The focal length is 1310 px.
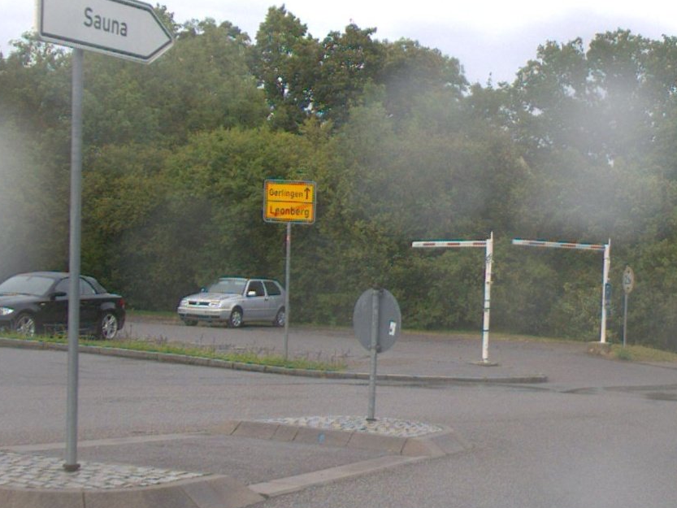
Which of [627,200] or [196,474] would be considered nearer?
[196,474]

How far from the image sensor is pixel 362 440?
439 inches

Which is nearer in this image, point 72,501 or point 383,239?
point 72,501

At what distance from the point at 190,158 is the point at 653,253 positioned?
50.8 feet

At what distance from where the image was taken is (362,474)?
9.13 m

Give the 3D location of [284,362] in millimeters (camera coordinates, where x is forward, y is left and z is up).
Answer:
(21941, 869, -1714)

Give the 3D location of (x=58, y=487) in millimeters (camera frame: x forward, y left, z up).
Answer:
(7286, 1492, -1195)

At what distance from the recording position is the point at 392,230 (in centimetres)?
4180

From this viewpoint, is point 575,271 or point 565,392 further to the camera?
point 575,271

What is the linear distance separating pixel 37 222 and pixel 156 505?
39.6 meters

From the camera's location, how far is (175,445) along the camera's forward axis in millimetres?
10121

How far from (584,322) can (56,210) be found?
18.8 meters

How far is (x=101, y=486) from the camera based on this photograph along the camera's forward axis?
7354 millimetres

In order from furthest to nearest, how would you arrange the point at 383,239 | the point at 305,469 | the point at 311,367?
the point at 383,239 → the point at 311,367 → the point at 305,469

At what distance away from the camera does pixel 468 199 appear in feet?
140

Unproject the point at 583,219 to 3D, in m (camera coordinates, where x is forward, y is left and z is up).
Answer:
(40.19, -7.61, 1.05)

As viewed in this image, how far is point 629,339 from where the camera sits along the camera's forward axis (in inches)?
1391

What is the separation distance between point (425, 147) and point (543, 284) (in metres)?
5.52

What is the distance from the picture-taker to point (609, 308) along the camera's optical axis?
3217cm

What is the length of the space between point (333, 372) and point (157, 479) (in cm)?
1451

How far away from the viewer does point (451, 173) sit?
43.1m

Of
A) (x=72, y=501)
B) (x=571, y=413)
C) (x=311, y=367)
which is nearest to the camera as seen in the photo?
(x=72, y=501)

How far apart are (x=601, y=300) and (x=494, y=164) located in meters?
6.00
